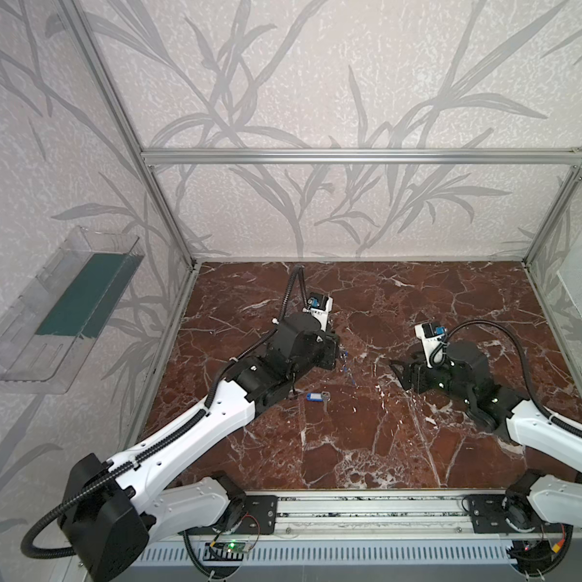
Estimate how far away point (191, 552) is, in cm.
70.5
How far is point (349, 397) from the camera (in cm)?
92.7
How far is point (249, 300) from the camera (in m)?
1.134
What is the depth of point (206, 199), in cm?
109.1
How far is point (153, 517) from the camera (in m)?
0.475
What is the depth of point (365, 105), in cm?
89.3
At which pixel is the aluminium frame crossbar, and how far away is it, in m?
(545, 157), 0.976 m
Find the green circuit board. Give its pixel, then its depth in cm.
(227, 546), 71.7 cm
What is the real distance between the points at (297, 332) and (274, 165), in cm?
63.6
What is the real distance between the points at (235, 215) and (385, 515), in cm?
93.0
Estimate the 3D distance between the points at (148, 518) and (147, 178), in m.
0.866
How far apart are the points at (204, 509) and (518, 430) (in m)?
0.528
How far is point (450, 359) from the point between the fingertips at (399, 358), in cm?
19.8
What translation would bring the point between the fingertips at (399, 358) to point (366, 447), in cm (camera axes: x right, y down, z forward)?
-7.7, 21.4, 1.4
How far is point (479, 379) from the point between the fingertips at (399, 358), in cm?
22.9
